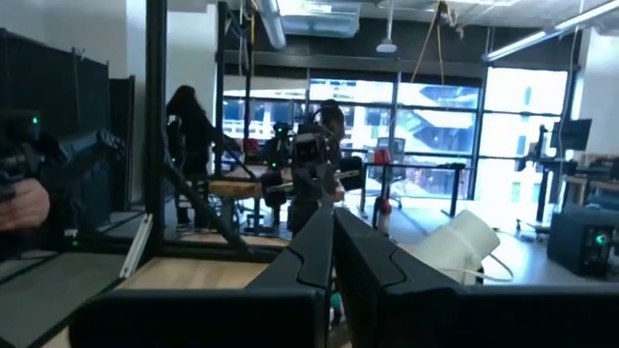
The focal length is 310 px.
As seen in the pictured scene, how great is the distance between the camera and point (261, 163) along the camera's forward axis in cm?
239.9

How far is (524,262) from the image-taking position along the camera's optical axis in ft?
9.393

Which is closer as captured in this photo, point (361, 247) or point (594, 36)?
point (361, 247)

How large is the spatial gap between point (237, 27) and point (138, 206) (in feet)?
8.080

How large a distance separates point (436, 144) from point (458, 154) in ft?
1.129

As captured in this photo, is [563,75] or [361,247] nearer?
[361,247]

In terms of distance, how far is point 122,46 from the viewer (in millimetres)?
3282

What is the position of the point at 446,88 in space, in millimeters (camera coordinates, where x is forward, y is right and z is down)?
(4401, 1952, -1163)

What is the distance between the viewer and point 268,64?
454.2cm

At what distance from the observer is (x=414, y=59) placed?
440.1 cm

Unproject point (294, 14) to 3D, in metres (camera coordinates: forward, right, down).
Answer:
(3.993, -0.163, -1.990)

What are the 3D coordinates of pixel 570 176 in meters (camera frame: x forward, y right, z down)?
(3.256, 2.748, 0.055)

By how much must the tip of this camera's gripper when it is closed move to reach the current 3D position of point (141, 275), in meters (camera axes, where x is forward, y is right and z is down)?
(0.555, -0.362, 0.202)

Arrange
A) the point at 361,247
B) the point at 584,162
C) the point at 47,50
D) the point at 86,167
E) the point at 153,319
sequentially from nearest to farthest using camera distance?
the point at 153,319
the point at 361,247
the point at 86,167
the point at 47,50
the point at 584,162

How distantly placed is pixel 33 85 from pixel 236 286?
295.0 cm

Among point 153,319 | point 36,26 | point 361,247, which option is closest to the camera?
point 153,319

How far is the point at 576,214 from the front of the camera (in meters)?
2.865

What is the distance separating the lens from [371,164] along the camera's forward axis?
12.478 ft

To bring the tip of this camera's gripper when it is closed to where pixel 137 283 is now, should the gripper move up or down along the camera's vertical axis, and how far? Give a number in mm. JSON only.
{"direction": "down", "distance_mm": 207}

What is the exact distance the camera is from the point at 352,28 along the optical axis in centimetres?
420.1

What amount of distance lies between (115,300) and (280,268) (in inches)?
1.36

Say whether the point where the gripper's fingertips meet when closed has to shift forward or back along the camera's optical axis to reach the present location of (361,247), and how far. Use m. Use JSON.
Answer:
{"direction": "back", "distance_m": 0.034}

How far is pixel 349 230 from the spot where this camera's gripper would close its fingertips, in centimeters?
2.3

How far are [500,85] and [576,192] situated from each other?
177.4 cm

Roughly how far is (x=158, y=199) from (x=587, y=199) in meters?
4.138

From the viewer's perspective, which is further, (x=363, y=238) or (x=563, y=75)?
(x=563, y=75)

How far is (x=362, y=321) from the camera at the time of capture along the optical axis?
7.3 cm
